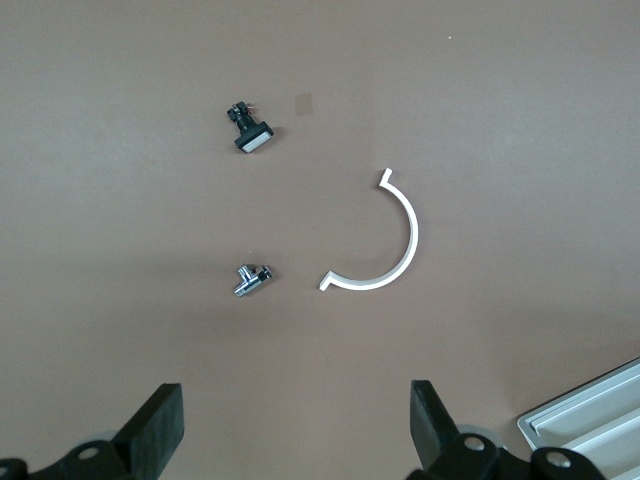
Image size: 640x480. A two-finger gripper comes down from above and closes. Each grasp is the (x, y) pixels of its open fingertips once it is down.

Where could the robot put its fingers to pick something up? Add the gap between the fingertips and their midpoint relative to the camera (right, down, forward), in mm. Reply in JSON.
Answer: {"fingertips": [[240, 259], [260, 293]], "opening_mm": 57, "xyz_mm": [-106, 47, 569]}

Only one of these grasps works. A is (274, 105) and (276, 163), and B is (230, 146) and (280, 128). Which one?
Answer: B

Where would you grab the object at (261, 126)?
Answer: [[227, 151], [278, 115]]

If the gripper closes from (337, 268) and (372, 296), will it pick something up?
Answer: No

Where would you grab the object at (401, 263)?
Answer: [[395, 253], [414, 263]]

